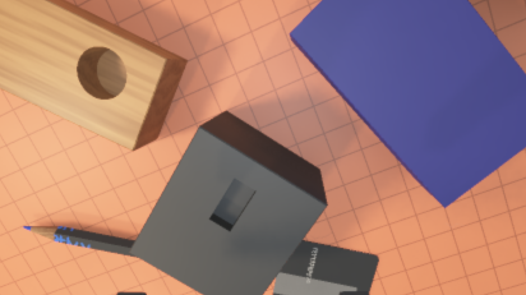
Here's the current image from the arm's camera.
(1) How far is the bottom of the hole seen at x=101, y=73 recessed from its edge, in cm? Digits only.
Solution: 1.7
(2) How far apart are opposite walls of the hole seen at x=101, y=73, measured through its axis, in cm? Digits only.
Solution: 2.2
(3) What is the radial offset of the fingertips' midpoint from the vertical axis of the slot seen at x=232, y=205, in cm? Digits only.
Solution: 2.4
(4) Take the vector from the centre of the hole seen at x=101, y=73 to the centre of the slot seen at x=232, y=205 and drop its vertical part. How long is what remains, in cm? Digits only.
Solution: 7.7
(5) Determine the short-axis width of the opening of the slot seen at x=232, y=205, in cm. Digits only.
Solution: 1.0
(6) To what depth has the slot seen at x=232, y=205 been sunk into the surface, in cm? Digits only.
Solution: 0.7
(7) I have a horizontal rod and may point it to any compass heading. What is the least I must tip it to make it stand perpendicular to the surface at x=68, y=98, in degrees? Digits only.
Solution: 90
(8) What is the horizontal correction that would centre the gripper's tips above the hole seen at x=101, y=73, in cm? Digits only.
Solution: 9.9
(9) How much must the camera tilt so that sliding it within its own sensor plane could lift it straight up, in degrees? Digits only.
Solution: 77
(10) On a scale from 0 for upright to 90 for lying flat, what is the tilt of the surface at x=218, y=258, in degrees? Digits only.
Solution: 90
